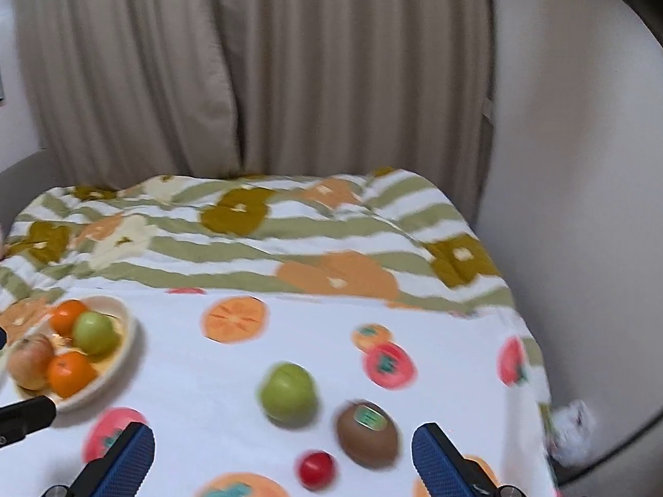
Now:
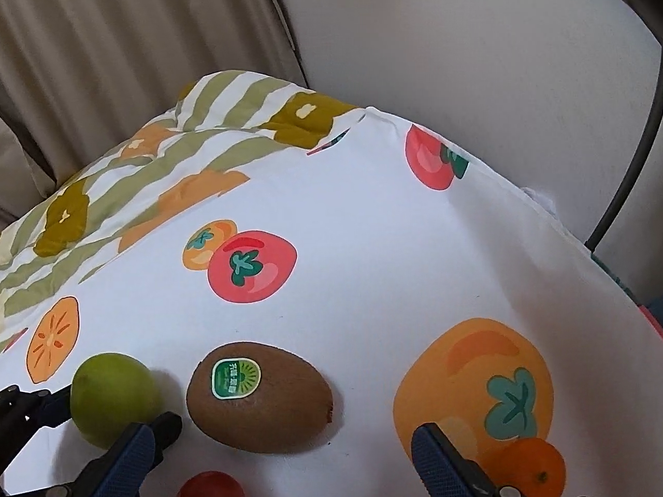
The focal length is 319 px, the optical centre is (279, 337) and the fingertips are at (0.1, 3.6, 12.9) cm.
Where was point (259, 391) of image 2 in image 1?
[380, 432]
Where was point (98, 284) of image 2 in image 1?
[287, 309]
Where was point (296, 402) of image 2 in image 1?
[390, 445]
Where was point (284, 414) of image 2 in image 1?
[383, 446]
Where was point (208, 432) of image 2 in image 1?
[339, 435]
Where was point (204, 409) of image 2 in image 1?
[348, 423]
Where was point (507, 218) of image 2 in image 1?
[521, 423]
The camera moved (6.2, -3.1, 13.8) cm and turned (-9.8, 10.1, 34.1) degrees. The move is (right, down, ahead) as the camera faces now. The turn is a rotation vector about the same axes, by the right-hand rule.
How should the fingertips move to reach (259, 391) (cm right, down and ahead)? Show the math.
Same point in image 1: (380, 432)
Lens distortion: too large to triangulate
Depth by eye ≈ 12.2 cm
Right of the camera = (x - centre x) × depth / focal length = (259 - 279) × 12.2 / 319 = -0.8 cm
Down from the camera = (y - centre y) × depth / focal length = (391 - 337) × 12.2 / 319 = 2.1 cm
From the fingertips = (right, down, depth) - fingertips = (-0.8, 2.1, 12.2) - (0.1, 3.6, 12.9) = (-0.9, -1.5, -0.7) cm
Between the fingers? maybe
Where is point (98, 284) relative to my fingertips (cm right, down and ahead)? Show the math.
Same point in image 1: (287, 309)
Lens distortion: too large to triangulate
Depth by eye ≈ 24.5 cm
Right of the camera ≈ -16.0 cm
Down from the camera ≈ -4.7 cm
From the fingertips = (right, down, depth) - fingertips = (-16.0, -4.7, 24.5) - (0.1, 3.6, 12.9) = (-16.1, -8.3, 11.6) cm
Between the fingers? no
